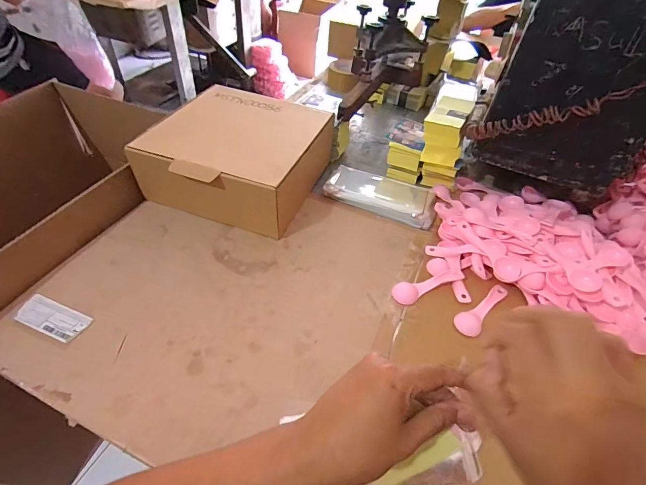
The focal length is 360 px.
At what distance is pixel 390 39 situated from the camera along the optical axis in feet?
2.464

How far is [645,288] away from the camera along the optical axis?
0.511 metres

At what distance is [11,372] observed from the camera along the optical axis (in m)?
0.405

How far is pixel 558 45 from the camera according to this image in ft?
1.471

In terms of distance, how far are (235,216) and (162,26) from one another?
6.869 feet

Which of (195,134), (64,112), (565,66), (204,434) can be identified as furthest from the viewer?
(64,112)

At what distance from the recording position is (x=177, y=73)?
2257mm

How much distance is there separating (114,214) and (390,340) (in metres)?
0.475

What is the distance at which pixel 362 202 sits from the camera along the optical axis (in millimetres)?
639

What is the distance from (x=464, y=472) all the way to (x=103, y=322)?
17.81 inches

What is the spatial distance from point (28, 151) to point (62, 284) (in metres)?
0.508

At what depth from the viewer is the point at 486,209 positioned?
600 mm

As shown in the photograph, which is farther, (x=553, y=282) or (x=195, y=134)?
(x=195, y=134)

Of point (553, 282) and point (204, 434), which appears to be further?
point (553, 282)

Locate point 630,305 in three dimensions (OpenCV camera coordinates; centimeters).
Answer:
(43.6, 8.9, 50.1)

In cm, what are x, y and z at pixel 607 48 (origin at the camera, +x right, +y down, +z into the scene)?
(34.0, -23.1, 43.0)

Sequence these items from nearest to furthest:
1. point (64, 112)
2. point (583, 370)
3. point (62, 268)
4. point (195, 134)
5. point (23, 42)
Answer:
point (583, 370) < point (62, 268) < point (195, 134) < point (64, 112) < point (23, 42)

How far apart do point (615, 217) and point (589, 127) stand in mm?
197

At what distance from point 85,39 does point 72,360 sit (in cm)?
174.7

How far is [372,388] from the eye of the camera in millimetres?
249

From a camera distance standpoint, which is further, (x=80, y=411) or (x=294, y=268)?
(x=294, y=268)

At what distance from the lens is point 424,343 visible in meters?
0.455

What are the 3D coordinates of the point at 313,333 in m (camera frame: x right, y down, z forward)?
(-0.013, 0.116, 0.456)
